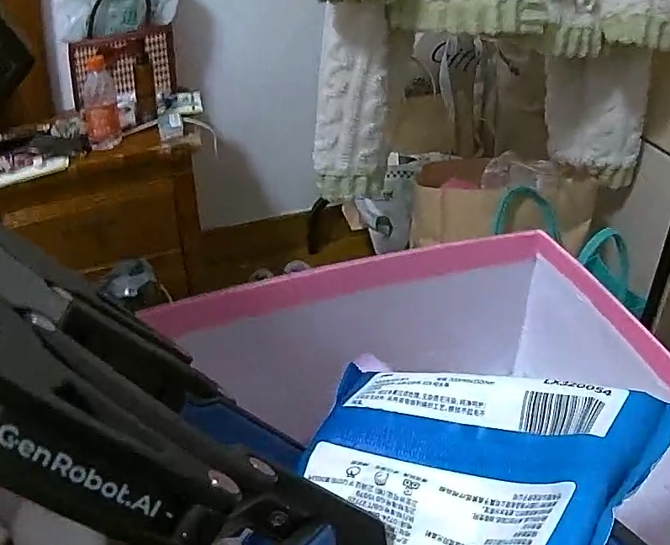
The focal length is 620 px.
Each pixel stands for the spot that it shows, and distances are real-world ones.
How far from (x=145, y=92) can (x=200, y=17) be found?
30.5cm

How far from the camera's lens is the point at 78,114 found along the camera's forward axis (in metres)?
1.21

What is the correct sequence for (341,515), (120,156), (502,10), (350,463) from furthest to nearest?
1. (120,156)
2. (502,10)
3. (350,463)
4. (341,515)

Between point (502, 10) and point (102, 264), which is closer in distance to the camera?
point (502, 10)

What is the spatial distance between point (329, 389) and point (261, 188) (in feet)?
4.60

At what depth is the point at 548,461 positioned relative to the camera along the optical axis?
13.0 centimetres

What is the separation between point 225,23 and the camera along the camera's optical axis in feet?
4.56

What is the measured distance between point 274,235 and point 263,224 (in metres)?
0.04

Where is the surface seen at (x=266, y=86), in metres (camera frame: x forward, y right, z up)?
(1.507, -0.181, 0.462)

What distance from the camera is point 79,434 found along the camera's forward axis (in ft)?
0.34

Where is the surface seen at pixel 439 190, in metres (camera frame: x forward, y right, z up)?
(1.053, 0.172, 0.141)

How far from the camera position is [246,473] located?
0.13 meters

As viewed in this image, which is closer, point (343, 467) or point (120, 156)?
point (343, 467)

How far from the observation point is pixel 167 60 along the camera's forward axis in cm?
128.8

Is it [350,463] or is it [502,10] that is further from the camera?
[502,10]

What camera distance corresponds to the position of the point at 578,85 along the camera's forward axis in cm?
102.0

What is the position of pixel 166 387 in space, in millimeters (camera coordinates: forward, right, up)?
(188, -53, -33)

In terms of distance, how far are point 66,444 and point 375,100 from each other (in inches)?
36.03

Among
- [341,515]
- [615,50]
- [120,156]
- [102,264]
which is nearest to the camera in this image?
[341,515]

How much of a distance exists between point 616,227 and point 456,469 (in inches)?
46.58

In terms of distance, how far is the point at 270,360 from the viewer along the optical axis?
0.28 meters

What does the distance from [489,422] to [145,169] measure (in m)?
1.09

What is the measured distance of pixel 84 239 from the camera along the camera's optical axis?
1168 mm
